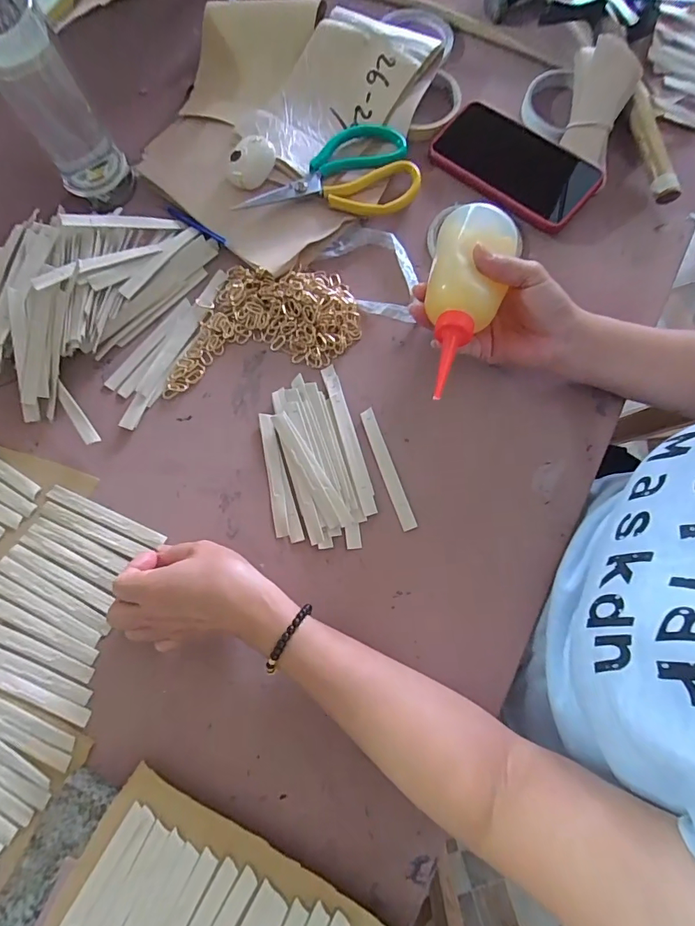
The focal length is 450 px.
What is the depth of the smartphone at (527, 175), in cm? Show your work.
Edges: (446, 128), (582, 207)
Physical size across the view: about 16.1 cm
Apparent size = sqrt((582 - 446)^2 + (207 - 128)^2) = 157 px
Distance = focal length * physical size / apparent size = 450 * 16.1 / 157 = 46.1 cm
